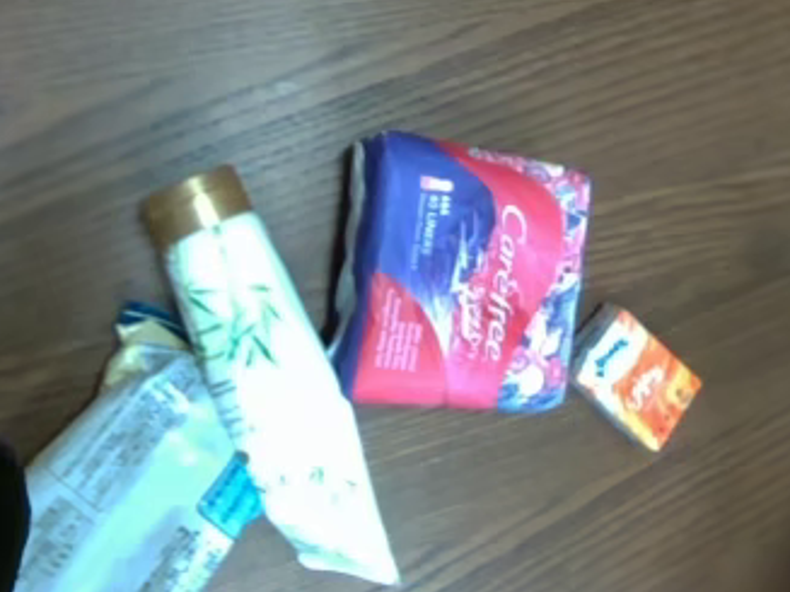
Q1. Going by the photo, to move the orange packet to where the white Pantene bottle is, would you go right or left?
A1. Left

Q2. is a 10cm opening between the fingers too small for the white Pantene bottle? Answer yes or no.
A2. No

